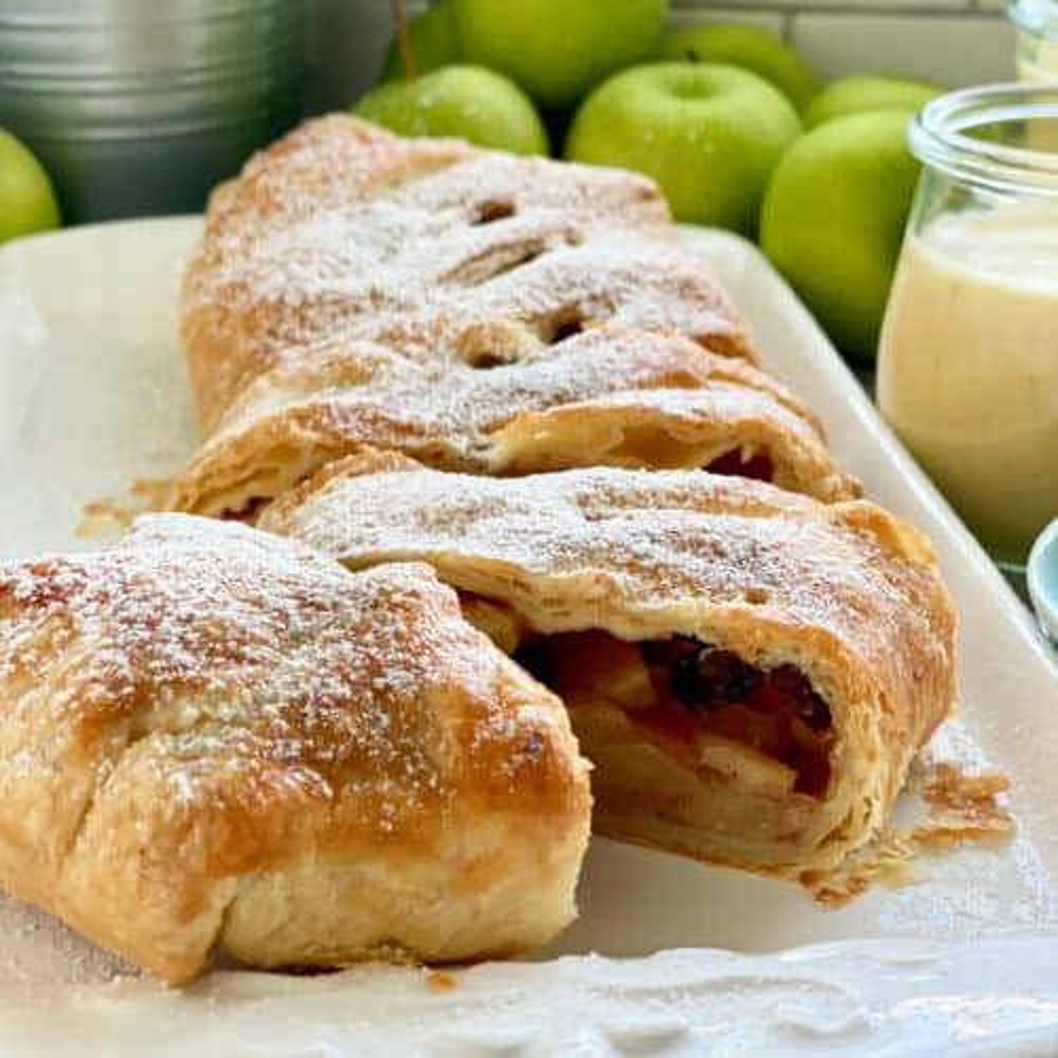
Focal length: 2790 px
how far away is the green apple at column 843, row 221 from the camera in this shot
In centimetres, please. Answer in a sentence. The green apple at column 843, row 221 sits 85.7 centimetres from the camera.
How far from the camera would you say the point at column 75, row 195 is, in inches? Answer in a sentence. The camera is separated from the point at column 75, row 195 by 37.8 inches.
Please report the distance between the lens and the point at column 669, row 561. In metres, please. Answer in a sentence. In this image, the depth of the point at column 669, row 561 is roughly 0.604 metres.
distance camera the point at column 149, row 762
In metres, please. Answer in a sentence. The point at column 149, row 762 lies at roughly 0.533 metres from the camera.
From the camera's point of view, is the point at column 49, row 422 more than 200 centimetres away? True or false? False.
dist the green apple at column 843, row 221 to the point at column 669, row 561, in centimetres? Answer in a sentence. A straight line from the green apple at column 843, row 221 to the point at column 669, row 561 would be 28.0 centimetres long.
